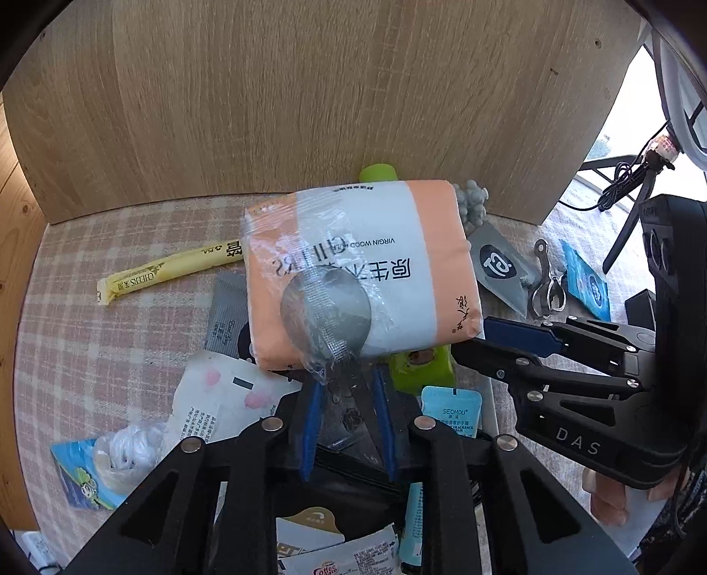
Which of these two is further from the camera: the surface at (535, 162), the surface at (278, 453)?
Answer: It's the surface at (535, 162).
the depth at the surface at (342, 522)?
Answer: It's 0.097 m away.
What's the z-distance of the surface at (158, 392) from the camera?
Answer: Looks like 0.131 m.
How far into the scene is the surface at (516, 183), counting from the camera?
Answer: Depth: 0.185 m.
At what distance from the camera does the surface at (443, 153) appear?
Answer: Depth: 0.168 m.
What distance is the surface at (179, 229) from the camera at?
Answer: 0.171 m from the camera.
